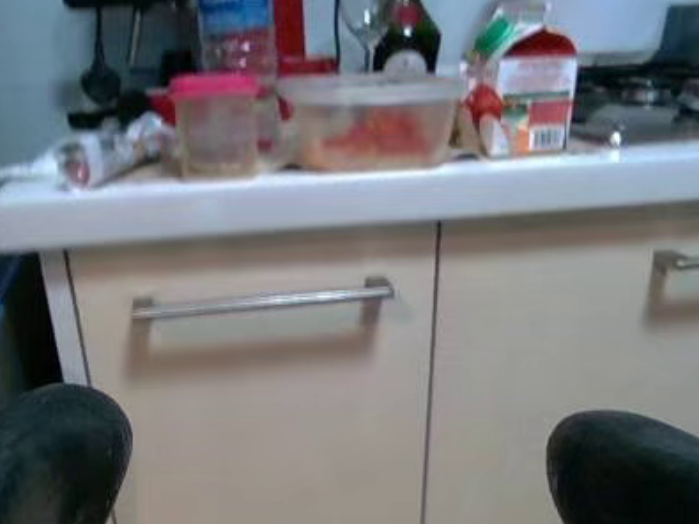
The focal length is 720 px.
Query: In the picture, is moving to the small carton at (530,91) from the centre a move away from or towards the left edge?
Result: away from
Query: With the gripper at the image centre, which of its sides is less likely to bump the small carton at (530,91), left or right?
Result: left
